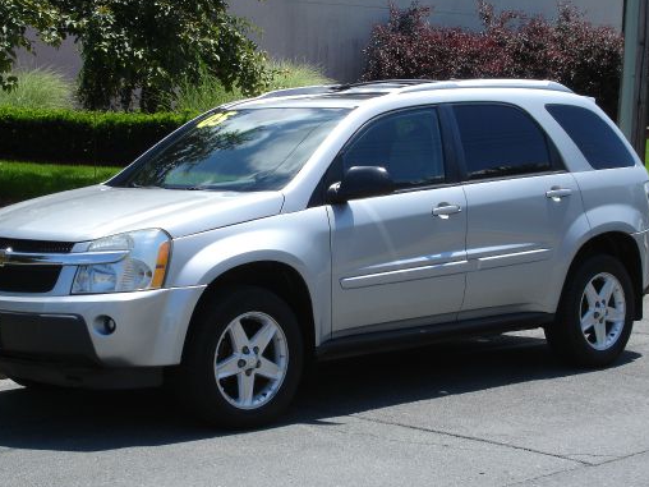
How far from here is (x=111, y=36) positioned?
14604 mm

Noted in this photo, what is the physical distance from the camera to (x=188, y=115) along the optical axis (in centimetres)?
2122

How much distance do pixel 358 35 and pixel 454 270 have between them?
24.1 m

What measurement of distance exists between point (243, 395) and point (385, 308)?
105 cm

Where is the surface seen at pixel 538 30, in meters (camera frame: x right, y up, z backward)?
(5.21, 5.20, -32.99)

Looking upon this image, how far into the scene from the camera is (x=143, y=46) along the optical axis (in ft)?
49.9

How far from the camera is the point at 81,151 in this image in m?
21.2

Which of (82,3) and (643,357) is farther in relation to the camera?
(82,3)

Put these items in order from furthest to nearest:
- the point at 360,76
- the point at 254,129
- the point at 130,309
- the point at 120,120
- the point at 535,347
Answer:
the point at 360,76 → the point at 120,120 → the point at 535,347 → the point at 254,129 → the point at 130,309

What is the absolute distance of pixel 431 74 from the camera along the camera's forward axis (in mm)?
30672

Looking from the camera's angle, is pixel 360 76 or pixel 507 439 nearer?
pixel 507 439

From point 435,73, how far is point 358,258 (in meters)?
23.5

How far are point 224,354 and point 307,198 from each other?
0.99 m

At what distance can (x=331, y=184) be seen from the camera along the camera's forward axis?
760 cm

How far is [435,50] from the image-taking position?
30458 mm

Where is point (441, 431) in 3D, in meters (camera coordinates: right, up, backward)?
(0.63, -1.01, -7.26)

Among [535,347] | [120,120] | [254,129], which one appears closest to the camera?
[254,129]

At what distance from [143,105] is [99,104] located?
1.33m

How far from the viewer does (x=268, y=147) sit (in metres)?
7.94

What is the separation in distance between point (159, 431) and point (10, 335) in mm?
957

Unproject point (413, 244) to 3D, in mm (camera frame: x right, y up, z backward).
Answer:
(515, -7, -7832)

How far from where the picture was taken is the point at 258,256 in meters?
7.12

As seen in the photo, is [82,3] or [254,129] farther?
[82,3]
